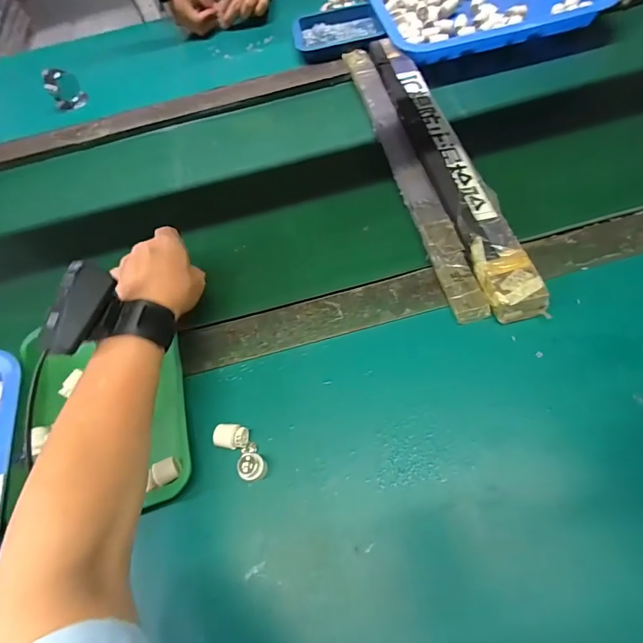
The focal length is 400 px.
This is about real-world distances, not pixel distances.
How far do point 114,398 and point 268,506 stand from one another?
0.508 feet

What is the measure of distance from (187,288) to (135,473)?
0.16m

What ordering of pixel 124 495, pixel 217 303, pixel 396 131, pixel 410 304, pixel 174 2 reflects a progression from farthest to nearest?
pixel 174 2 → pixel 396 131 → pixel 217 303 → pixel 410 304 → pixel 124 495

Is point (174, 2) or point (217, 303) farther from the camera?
point (174, 2)

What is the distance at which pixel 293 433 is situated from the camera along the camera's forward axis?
0.38m

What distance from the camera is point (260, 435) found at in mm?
381

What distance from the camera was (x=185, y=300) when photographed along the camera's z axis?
0.38 m

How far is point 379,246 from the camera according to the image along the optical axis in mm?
471

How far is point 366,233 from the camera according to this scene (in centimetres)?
48.0

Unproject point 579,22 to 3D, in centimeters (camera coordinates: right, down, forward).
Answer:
(39.6, -45.8, 58.4)

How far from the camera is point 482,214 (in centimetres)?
42.2

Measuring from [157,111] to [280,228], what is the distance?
0.37 meters

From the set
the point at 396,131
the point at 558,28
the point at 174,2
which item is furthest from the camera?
the point at 174,2

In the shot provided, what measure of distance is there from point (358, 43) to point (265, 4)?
0.23 meters

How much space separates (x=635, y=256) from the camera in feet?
1.27

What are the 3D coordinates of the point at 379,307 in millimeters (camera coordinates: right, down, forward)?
(62, -15, 422)

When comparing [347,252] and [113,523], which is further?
[347,252]

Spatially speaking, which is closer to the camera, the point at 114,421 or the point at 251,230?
the point at 114,421

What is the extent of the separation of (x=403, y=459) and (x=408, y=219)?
271 millimetres

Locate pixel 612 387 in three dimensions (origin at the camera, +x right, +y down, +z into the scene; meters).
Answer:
(0.258, 0.058, 0.342)

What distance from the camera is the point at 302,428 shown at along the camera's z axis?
1.238ft

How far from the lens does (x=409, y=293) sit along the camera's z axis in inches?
16.66

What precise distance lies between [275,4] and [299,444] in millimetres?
855
